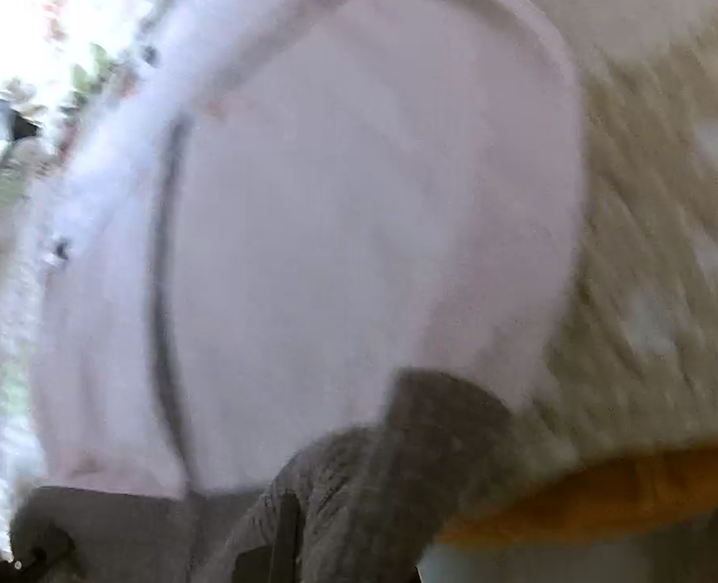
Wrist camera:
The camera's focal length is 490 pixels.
What distance separates pixel (127, 270) from the camera, in centimeters? Leave out the unit. 28
What distance separates pixel (299, 90) from the camera, in centimeters? Leave out the unit. 22
What distance separates pixel (130, 183) from the camera, in centimeters? Leave out the unit. 33
